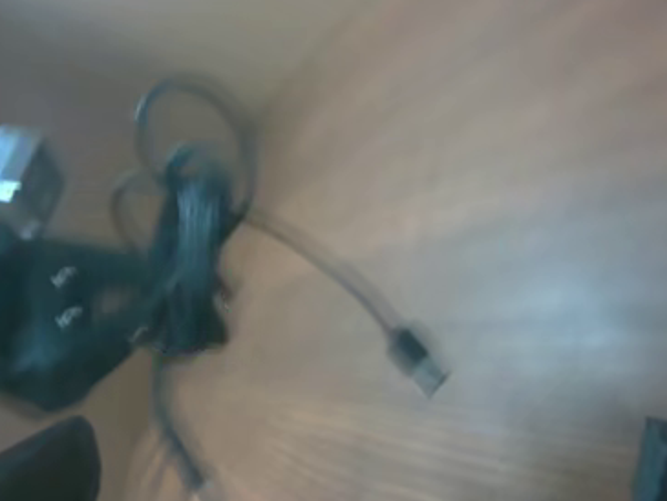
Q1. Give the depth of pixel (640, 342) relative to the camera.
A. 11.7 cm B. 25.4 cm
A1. B. 25.4 cm

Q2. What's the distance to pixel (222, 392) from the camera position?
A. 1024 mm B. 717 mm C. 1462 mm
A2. B. 717 mm

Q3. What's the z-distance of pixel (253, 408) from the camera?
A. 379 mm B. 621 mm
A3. B. 621 mm

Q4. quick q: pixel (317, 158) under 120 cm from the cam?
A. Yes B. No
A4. A. Yes

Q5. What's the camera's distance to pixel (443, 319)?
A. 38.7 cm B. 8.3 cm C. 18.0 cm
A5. A. 38.7 cm

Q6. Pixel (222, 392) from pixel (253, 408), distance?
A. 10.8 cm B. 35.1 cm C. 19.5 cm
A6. A. 10.8 cm

